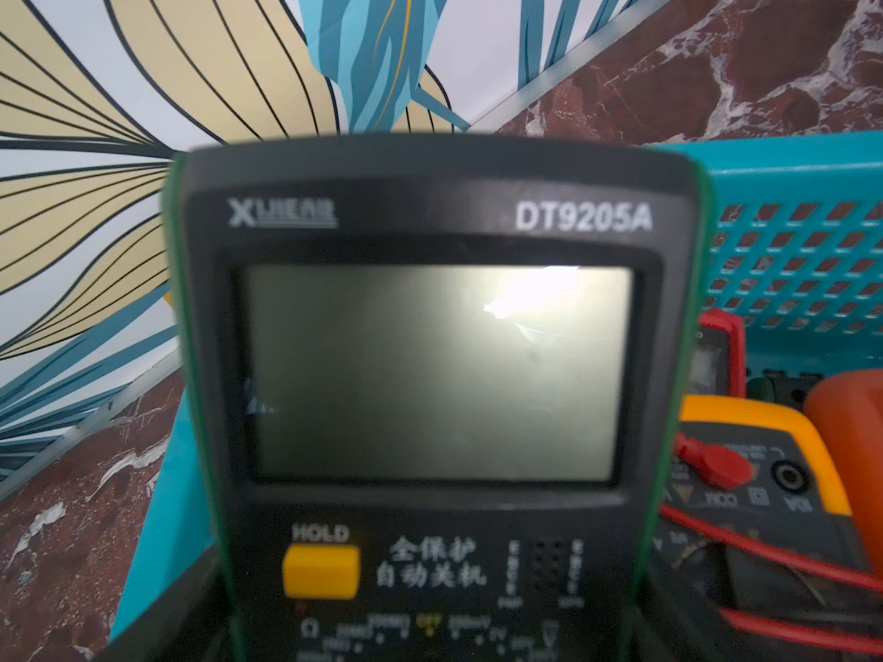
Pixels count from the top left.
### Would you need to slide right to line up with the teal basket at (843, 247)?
yes

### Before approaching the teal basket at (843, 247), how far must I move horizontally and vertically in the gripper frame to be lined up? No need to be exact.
right 6 in, up 2 in

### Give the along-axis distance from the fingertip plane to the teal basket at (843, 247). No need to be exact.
3 in

